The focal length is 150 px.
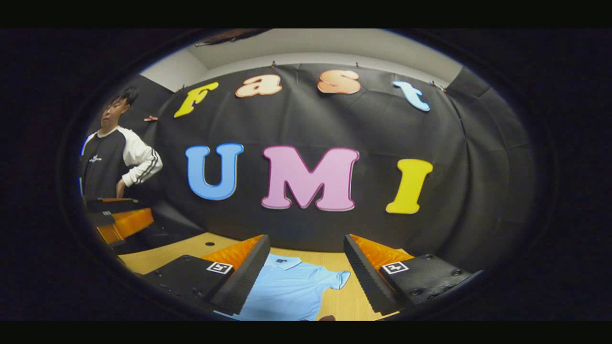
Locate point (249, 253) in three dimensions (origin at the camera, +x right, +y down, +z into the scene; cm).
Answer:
(-4.6, 6.5, 9.7)

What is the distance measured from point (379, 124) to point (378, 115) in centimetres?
4.6

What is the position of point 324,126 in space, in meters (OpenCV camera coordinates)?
(0.064, -0.224, 0.463)

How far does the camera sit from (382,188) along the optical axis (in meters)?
0.493

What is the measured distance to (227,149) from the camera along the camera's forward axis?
50.9 centimetres

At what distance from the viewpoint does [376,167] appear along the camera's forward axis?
0.477 m

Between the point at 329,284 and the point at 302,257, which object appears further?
the point at 302,257

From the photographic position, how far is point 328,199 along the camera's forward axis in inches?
20.85

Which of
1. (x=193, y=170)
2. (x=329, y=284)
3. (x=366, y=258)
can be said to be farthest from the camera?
(x=193, y=170)

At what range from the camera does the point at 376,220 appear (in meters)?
0.531

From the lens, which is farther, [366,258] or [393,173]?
[393,173]

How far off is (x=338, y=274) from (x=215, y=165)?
29.90 inches

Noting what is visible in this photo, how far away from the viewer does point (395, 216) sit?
51.6 centimetres

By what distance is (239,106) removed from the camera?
18.55 inches

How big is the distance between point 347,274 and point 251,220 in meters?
0.502

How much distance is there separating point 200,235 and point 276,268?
0.596m

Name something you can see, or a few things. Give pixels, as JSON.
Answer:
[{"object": "table", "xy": [162, 255]}]

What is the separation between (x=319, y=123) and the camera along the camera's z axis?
46.2 centimetres
